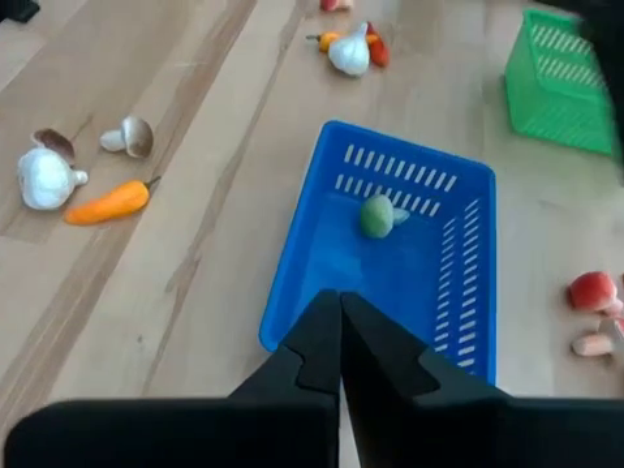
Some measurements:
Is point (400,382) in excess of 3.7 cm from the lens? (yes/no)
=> yes
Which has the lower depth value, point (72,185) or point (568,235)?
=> point (72,185)
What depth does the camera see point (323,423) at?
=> 3.5 cm
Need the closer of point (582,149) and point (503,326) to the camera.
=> point (503,326)
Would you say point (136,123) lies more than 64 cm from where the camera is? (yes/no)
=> no
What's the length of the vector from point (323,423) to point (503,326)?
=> 27.9 cm
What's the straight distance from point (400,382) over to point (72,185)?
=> 26.6 cm
